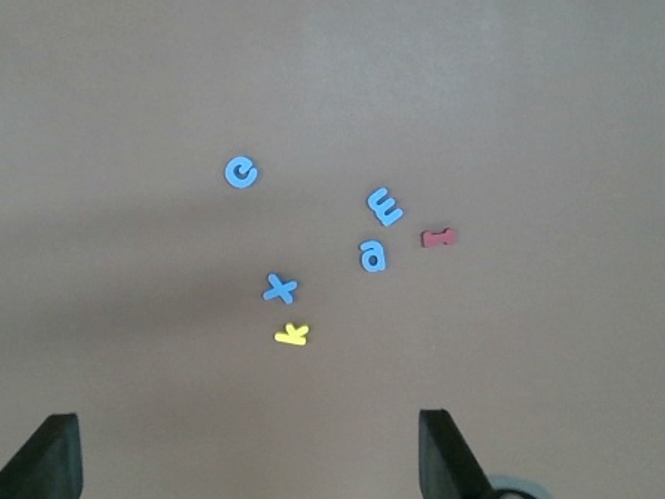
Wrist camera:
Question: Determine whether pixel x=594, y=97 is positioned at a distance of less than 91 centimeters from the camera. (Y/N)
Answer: Y

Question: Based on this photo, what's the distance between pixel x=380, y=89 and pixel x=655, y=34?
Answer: 28.0 centimeters

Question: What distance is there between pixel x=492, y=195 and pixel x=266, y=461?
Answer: 38.5 centimeters

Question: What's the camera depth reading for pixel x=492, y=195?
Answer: 61.1 centimeters

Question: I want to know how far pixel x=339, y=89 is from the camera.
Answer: 57.8 centimeters

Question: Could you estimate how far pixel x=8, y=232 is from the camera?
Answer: 58.7 centimeters

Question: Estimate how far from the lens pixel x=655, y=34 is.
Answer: 58.4 centimeters

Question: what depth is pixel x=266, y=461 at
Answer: 66.2 centimeters

